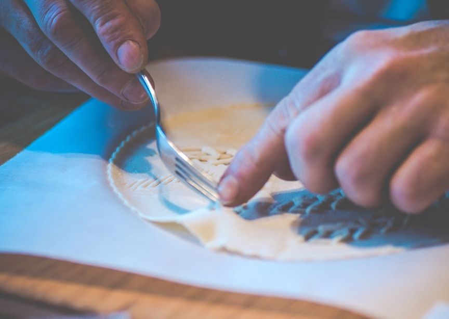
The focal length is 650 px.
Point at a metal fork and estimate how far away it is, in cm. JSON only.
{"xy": [176, 154], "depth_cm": 33.8}
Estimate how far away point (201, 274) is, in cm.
28.5
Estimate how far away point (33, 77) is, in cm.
44.6
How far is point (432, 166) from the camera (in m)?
0.282
